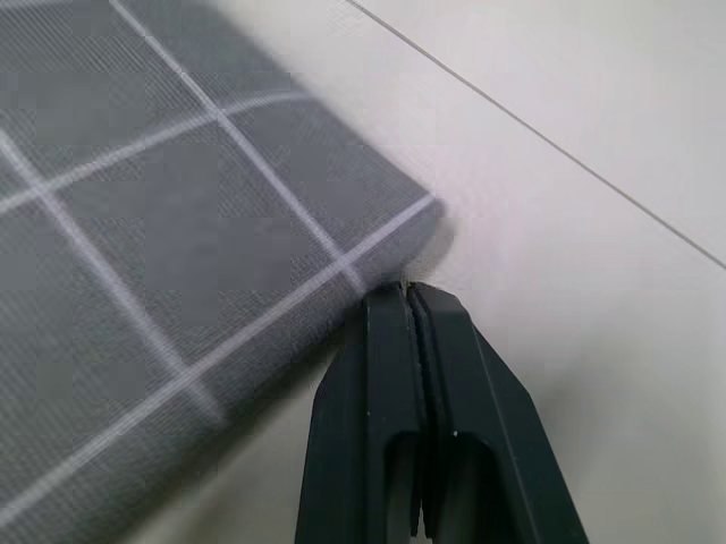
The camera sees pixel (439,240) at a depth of 10.4 cm.
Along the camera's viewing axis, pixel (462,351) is 6.8 cm out.
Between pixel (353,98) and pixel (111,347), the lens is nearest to pixel (111,347).
